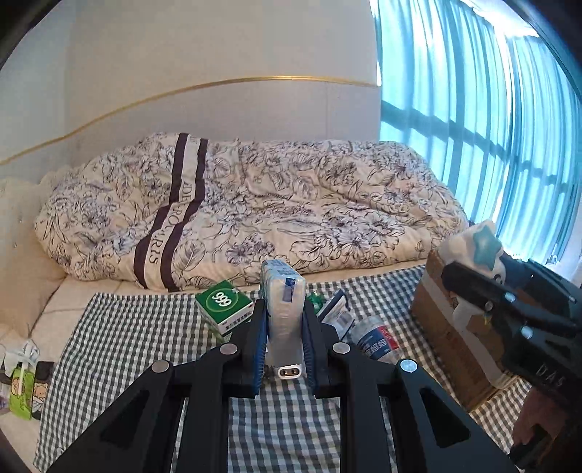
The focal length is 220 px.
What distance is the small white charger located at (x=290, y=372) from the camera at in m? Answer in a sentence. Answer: The distance from the camera to the small white charger located at (x=290, y=372) is 0.114 metres.
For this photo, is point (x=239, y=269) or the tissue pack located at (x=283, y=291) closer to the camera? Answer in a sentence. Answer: Between the tissue pack located at (x=283, y=291) and point (x=239, y=269), the nearer to the camera turns out to be the tissue pack located at (x=283, y=291).
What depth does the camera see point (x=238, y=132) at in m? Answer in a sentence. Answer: In this image, the depth of point (x=238, y=132) is roughly 1.042 metres.
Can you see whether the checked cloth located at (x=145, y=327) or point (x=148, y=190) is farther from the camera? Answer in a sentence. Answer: Of the checked cloth located at (x=145, y=327) and point (x=148, y=190), the more distant from the viewpoint is point (x=148, y=190).
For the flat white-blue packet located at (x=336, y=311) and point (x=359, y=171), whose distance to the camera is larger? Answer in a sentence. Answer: Of the flat white-blue packet located at (x=336, y=311) and point (x=359, y=171), the more remote from the camera is point (x=359, y=171).
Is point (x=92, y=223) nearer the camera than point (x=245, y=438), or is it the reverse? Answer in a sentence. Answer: In the depth comparison of point (x=92, y=223) and point (x=245, y=438), the closer one is point (x=245, y=438).
